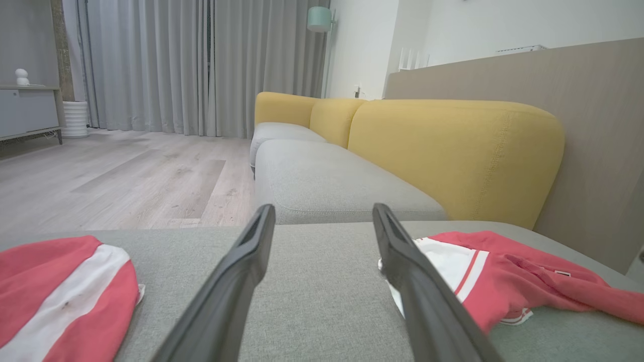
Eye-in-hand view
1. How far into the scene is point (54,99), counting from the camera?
1.98 m
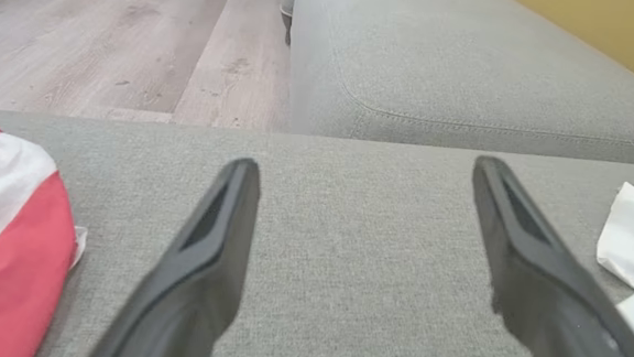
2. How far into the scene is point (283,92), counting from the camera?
1.45 m
